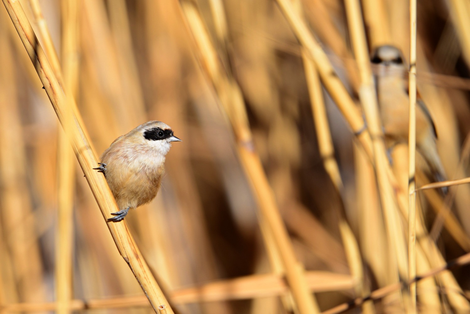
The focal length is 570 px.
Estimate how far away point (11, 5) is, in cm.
25.8
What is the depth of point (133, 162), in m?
0.312
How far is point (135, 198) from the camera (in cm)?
30.7
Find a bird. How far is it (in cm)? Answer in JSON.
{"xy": [400, 108], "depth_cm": 37.5}
